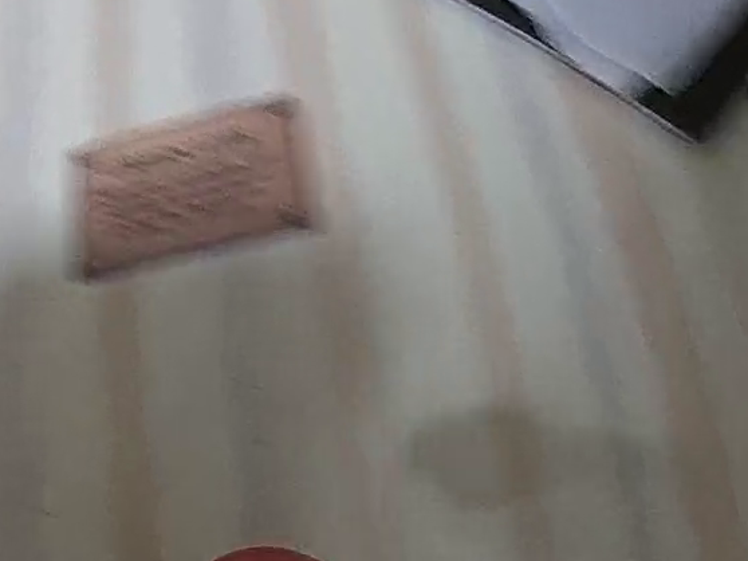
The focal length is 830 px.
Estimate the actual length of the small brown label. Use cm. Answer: 6.9 cm
